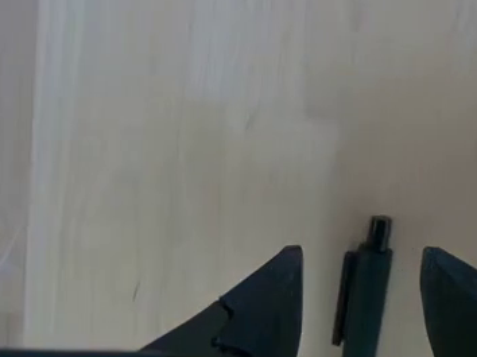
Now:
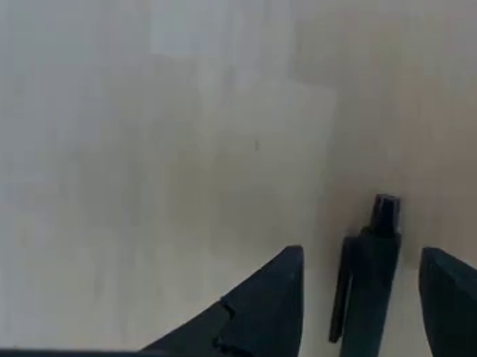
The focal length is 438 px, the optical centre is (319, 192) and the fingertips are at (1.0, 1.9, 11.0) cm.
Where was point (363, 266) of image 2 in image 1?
[361, 277]
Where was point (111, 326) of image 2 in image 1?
[148, 327]
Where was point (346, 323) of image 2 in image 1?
[347, 327]
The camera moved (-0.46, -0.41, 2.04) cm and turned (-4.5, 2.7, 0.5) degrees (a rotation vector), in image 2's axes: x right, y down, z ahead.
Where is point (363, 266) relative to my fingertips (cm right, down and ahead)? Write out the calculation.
Same point in image 1: (361, 277)
Lens distortion: small
Without the rotation = (361, 277) rotated by (4.5, -2.7, -0.5) degrees = (340, 241)
Parallax in y = 241 - 266 = -25 px
Pixels from centre = 241 - 192 = 49 px
Depth = (focal length * move down - pixels from centre * move ahead) / parallax = (438 * (-0.41) - 49 * 2.04) / (-25) = (-179.58 - 99.96) / (-25) = -279.54 / (-25) = 11.2 cm
Right of the camera = (x - centre x) * depth / focal length = (363 - 319) * 11.2 / 438 = 1.1 cm
Down from the camera = (y - centre y) * depth / focal length = (266 - 192) * 11.2 / 438 = 1.9 cm
Offset = (right, down, depth) - fingertips = (1.1, 1.9, 11.2) - (1.0, 1.9, 11.0) = (0.1, 0.0, 0.2) cm
Is that point where the fingertips would close? yes
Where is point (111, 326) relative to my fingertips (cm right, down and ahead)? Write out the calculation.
Same point in image 1: (148, 327)
Lens distortion: small
Without the rotation = (148, 327) rotated by (4.5, -2.7, -0.5) degrees = (129, 294)
Parallax in y = 294 - 326 = -32 px
Pixels from centre = 294 - 192 = 102 px
Depth = (focal length * move down - pixels from centre * move ahead) / parallax = (438 * (-0.41) - 102 * 2.04) / (-32) = (-179.58 - 208.08) / (-32) = -387.66 / (-32) = 12.1 cm
Right of the camera = (x - centre x) * depth / focal length = (111 - 319) * 12.1 / 438 = -5.7 cm
Down from the camera = (y - centre y) * depth / focal length = (326 - 192) * 12.1 / 438 = 3.7 cm
Offset = (right, down, depth) - fingertips = (-5.7, 3.7, 12.1) - (1.0, 1.9, 11.0) = (-6.7, 1.8, 1.1) cm
Is that point where the fingertips would close? no
